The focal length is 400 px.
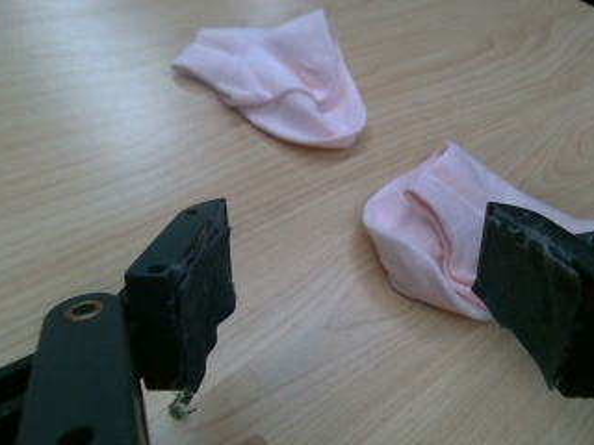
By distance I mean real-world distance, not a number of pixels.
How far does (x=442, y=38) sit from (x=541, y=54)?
0.087m

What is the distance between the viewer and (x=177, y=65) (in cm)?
23.7

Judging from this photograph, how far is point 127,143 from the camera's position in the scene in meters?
0.199

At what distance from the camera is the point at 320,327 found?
149 mm

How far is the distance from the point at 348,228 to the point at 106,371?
13.6cm

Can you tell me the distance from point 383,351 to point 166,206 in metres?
0.108

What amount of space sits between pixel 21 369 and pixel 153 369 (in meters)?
0.020

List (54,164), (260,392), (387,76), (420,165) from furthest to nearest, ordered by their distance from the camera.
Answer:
(387,76)
(420,165)
(54,164)
(260,392)

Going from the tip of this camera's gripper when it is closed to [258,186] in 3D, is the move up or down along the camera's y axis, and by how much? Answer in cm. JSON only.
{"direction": "up", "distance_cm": 2.5}

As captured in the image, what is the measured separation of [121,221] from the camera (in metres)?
0.169

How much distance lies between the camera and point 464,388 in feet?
0.461

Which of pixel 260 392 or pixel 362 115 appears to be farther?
pixel 362 115

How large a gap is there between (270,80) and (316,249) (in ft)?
0.335

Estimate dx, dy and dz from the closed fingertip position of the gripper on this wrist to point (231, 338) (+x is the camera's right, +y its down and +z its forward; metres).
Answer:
(-0.038, 0.033, 0.030)

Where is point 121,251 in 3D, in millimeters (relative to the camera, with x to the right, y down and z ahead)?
(-68, 11, 161)

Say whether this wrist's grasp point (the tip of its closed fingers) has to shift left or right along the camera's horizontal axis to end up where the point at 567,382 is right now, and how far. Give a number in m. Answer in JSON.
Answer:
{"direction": "right", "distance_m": 0.036}

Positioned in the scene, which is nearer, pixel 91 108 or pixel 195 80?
pixel 91 108

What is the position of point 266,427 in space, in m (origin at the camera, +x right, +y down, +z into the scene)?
(-0.009, 0.064, 0.126)

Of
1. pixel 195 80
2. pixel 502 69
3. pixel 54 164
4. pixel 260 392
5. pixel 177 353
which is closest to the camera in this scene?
pixel 177 353

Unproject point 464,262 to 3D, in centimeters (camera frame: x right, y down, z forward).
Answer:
(6.9, 1.6, 16.2)

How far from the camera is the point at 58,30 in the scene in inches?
10.10

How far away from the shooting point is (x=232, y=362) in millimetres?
138

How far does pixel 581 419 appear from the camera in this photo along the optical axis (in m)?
0.138

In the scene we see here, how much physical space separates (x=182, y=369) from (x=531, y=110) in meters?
0.285

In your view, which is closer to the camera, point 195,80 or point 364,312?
point 364,312

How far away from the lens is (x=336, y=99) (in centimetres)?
23.0

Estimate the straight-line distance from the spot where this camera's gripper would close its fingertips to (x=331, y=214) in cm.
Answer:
7.4
